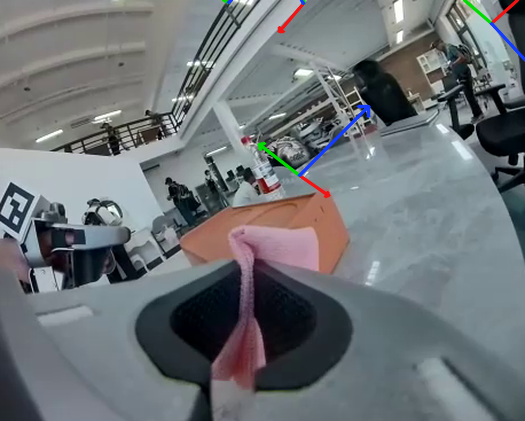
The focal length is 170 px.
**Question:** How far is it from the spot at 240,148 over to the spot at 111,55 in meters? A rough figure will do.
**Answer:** 4.8 meters

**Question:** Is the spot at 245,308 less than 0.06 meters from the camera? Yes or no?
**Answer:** no

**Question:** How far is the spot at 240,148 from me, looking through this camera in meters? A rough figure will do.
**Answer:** 3.4 meters

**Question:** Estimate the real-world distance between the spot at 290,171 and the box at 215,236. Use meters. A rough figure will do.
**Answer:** 0.9 meters

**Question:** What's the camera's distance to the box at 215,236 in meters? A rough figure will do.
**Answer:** 0.3 meters

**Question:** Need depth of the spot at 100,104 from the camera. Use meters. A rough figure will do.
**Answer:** 3.5 meters

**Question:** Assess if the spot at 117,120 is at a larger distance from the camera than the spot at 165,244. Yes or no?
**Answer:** yes

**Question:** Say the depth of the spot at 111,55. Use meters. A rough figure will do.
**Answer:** 2.6 meters

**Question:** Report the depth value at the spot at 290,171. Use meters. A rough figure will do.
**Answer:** 1.1 meters

